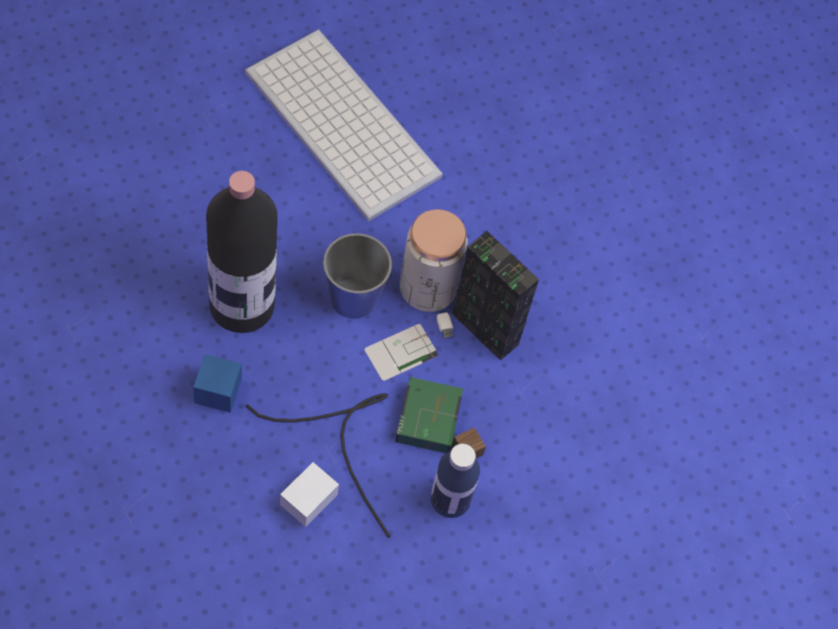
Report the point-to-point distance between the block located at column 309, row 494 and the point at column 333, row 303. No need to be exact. 1 foot
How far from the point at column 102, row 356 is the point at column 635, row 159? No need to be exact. 3 feet
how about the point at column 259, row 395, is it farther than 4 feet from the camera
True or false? True
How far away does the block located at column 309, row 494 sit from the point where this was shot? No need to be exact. 7 feet
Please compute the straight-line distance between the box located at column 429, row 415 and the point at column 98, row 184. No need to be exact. 2 feet
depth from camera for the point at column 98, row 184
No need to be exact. 8 feet
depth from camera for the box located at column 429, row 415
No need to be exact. 7 feet
